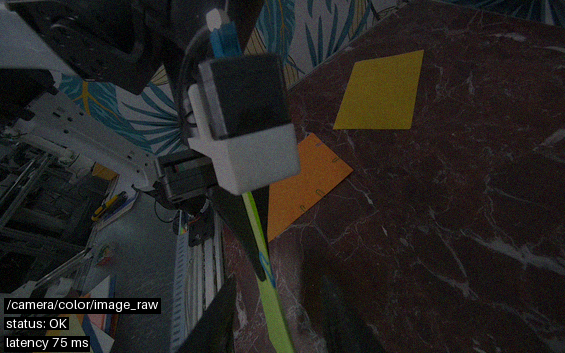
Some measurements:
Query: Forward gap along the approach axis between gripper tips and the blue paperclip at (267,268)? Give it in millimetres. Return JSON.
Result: {"answer_mm": 38}
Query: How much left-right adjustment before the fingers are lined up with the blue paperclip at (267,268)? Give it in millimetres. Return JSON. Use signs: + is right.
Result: {"right_mm": -9}
